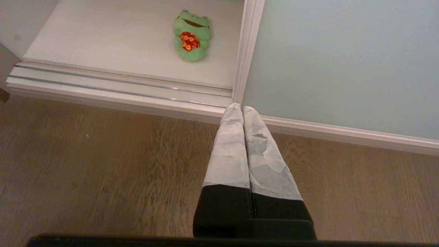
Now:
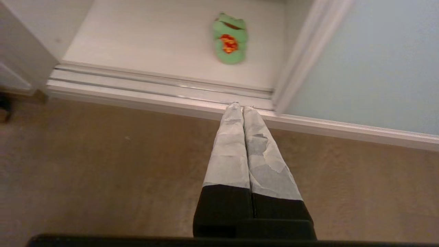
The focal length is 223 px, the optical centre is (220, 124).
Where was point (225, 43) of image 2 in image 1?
[184, 40]
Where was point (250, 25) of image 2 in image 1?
[214, 23]
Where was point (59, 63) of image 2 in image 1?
[20, 60]
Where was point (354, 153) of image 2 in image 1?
[316, 152]
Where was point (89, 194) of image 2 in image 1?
[44, 192]
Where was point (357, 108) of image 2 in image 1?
[311, 106]
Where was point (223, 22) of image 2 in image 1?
[184, 20]
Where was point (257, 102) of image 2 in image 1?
[219, 100]
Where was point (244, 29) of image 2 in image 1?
[206, 27]
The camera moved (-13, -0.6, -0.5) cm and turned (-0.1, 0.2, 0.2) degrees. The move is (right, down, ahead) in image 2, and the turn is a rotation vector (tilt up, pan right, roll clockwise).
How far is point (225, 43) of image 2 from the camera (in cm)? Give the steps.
Same point in image 1: (184, 40)
Lens distortion: small
With the camera's turn undone = (184, 40) rotated by (0.1, -0.2, -0.2) degrees = (183, 40)
Parallax in x = 183 - 225 = -42 px
Pixels from centre = 183 - 220 = -37 px
Depth = (focal length * move right - pixels from centre * move ahead) / parallax = (223 * (-13) - (-37) * (-0.5)) / (-42) = (-2899 - 18.5) / (-42) = -2917.5 / (-42) = 69.5 cm
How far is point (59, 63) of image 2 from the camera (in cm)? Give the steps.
Same point in image 1: (20, 60)
Lens distortion: small
With the camera's turn undone = (20, 60) rotated by (0.1, -0.2, -0.2) degrees = (18, 60)
Parallax in x = 18 - 59 = -41 px
Pixels from centre = 18 - 220 = -202 px
Depth = (focal length * move right - pixels from centre * move ahead) / parallax = (223 * (-13) - (-202) * (-0.5)) / (-41) = (-2899 - 101) / (-41) = -3000 / (-41) = 73.2 cm
